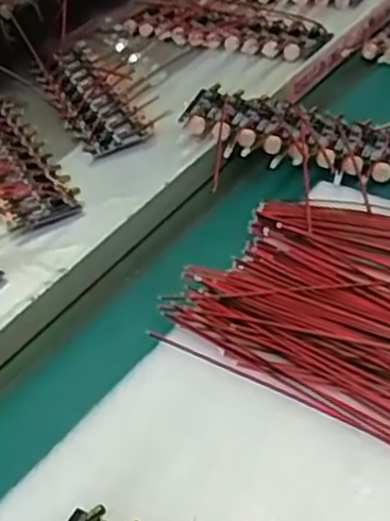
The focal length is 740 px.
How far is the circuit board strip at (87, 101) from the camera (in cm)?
50.5
